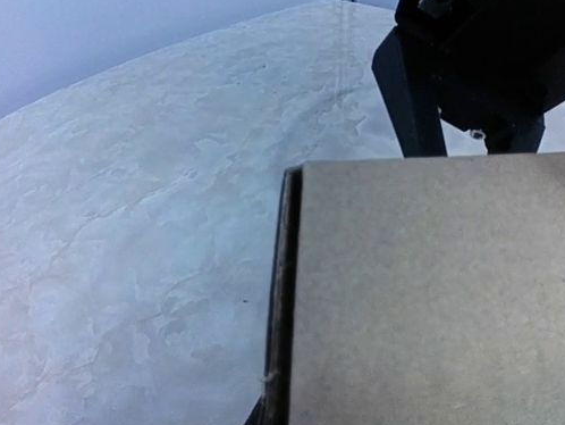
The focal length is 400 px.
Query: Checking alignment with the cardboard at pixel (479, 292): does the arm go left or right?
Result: I'm going with right.
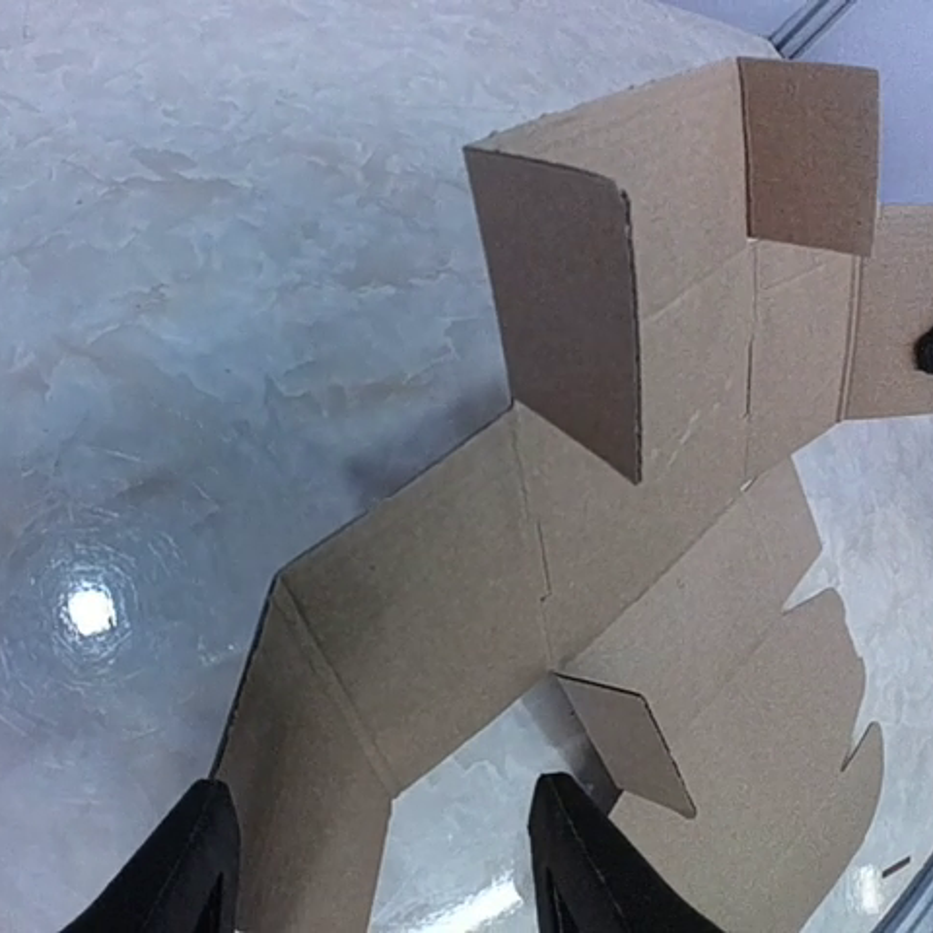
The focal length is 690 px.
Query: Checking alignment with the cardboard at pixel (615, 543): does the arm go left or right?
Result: I'm going with right.
